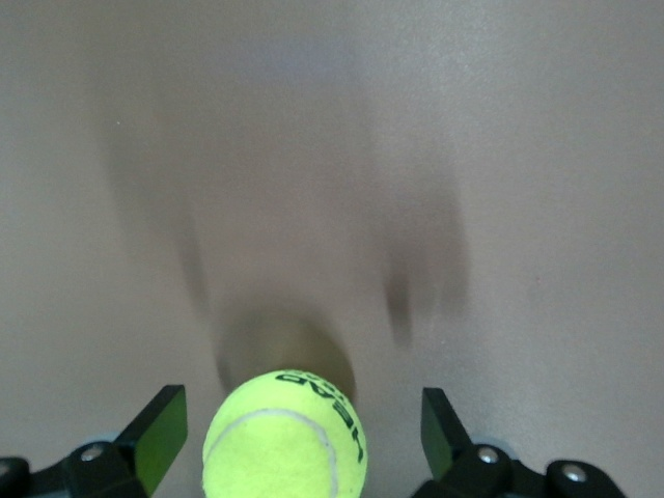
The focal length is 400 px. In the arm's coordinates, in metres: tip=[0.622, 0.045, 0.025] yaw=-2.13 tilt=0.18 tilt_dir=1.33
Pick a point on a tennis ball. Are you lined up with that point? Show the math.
Tennis ball: at (285, 437)
Spot straight below the gripper: (308, 396)
Error right in the picture ~ -0.001 m
Error up in the picture ~ 0.000 m
Picture right, in the arm's axes = (cos(yaw), sin(yaw)) = (cos(-2.13), sin(-2.13)) = (-0.531, -0.848)
Picture up, in the arm's axes = (-sin(yaw), cos(yaw)) = (0.848, -0.531)
Move = error right * picture right + error up * picture up = -0.001 * (-0.531, -0.848) + 0.000 * (0.848, -0.531) = (0.001, 0.001) m
New position = tip + move = (0.622, 0.045) + (0.001, 0.001) = (0.623, 0.046) m
Distance to move = sqrt(0.001**2 + 0.001**2) = 0.001 m
Lined up (within 0.02 m)? 0.001 < 0.02, so yes
